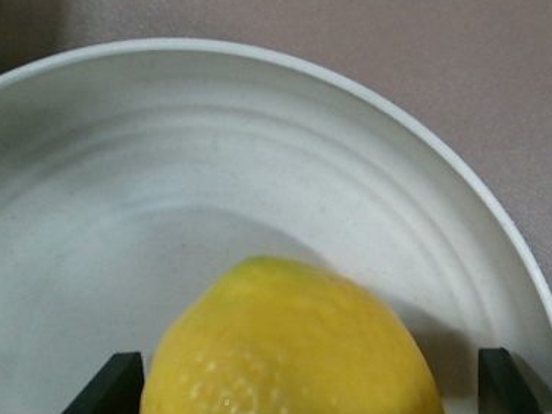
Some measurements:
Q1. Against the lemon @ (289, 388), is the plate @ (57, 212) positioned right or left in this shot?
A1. left

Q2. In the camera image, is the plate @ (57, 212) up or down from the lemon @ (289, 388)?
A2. up

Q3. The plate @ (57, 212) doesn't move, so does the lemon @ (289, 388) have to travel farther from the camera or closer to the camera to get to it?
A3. farther

